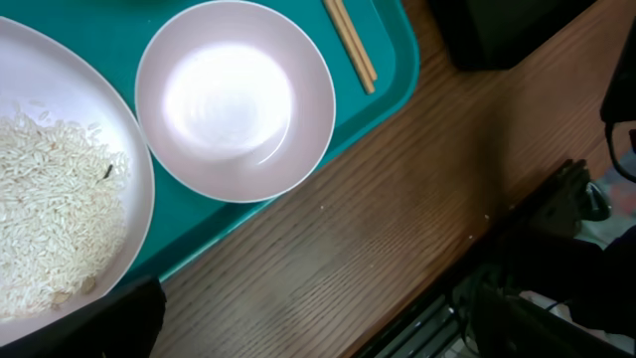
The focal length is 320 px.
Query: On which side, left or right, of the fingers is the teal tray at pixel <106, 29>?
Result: Left
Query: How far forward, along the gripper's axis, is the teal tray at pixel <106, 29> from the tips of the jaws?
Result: 154mm
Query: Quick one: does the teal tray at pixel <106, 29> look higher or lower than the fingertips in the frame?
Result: Higher
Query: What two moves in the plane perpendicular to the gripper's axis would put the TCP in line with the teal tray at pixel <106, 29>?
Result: Left: 135mm / up: 69mm
